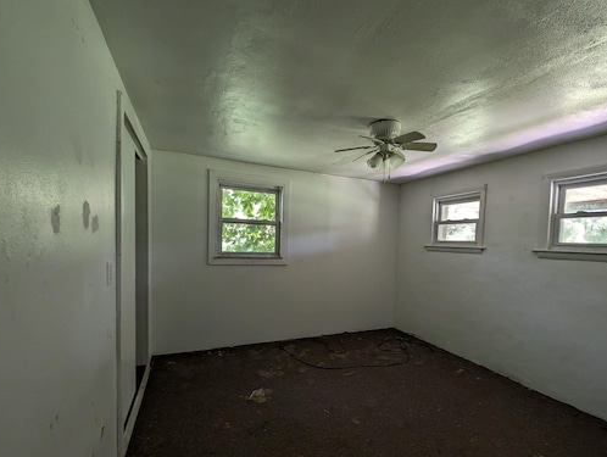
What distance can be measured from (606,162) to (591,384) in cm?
186

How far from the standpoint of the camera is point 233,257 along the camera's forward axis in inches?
147

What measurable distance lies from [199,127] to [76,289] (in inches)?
75.7

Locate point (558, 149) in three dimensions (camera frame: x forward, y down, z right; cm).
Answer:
(256, -73, 239)

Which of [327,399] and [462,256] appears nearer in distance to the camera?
[327,399]

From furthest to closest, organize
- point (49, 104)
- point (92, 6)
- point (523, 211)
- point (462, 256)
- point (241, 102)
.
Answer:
point (462, 256) > point (523, 211) > point (241, 102) > point (92, 6) > point (49, 104)

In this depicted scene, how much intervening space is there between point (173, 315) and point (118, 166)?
6.99ft

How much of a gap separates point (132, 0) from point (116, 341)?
1690mm

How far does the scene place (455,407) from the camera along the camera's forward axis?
7.53 ft

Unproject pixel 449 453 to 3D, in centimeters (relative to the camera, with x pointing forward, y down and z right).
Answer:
(178, 154, 100)

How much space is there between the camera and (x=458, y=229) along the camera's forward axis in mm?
3640

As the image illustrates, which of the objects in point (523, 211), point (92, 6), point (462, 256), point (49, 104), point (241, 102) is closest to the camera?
point (49, 104)

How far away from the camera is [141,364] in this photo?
10.1 ft

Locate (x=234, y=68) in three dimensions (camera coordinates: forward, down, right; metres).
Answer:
(1.83, -0.91, -0.38)

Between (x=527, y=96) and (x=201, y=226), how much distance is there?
130 inches

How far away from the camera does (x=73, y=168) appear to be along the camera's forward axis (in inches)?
47.2

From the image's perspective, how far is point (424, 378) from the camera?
2836 millimetres

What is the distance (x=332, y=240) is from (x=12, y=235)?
3619 mm

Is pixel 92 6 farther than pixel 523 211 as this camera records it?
No

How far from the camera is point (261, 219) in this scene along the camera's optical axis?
3923 millimetres

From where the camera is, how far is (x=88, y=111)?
1380 mm

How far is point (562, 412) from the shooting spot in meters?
2.17

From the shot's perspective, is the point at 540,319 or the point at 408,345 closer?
the point at 540,319
